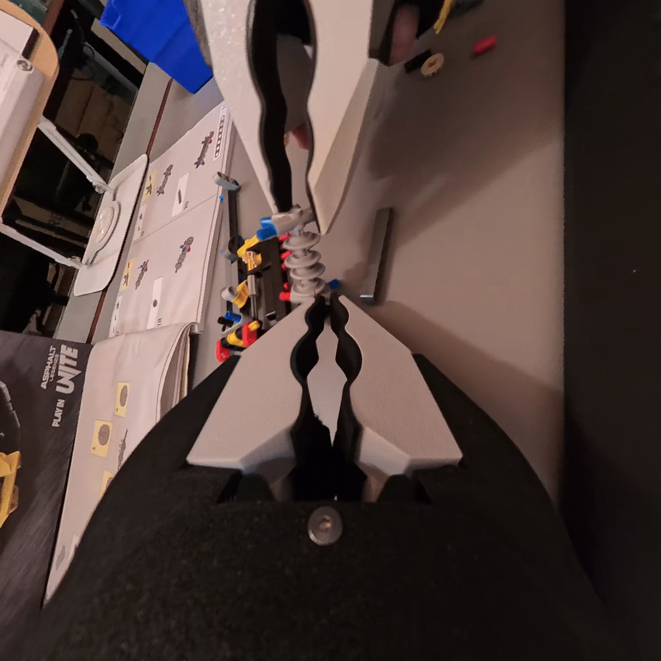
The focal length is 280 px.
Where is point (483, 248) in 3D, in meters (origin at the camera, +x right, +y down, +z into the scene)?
(0.070, -0.037, 0.128)

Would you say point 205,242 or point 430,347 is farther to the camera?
point 205,242

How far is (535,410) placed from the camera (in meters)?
0.10

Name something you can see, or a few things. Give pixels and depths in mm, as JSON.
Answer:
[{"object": "blue bin", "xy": [159, 37], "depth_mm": 321}, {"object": "loose grey beam", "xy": [375, 257], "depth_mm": 150}, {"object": "grey disc-stacked shaft assembly", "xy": [304, 263], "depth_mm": 136}]

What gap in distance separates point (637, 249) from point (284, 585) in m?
0.12

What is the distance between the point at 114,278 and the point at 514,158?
0.47 metres

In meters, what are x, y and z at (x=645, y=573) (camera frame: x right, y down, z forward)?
(0.078, 0.060, 0.069)

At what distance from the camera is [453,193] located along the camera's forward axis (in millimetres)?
142

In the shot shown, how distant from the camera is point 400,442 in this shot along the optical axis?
2.68 inches

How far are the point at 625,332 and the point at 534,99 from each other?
119mm

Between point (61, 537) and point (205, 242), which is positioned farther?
point (61, 537)

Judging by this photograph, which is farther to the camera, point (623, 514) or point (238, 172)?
point (238, 172)

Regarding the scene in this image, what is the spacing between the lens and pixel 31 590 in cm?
27.3

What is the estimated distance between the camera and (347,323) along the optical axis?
11.2 centimetres

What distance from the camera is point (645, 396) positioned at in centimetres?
7.6

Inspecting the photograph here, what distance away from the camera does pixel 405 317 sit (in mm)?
141

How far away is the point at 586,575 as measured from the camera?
0.259 ft

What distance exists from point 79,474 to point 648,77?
478 millimetres
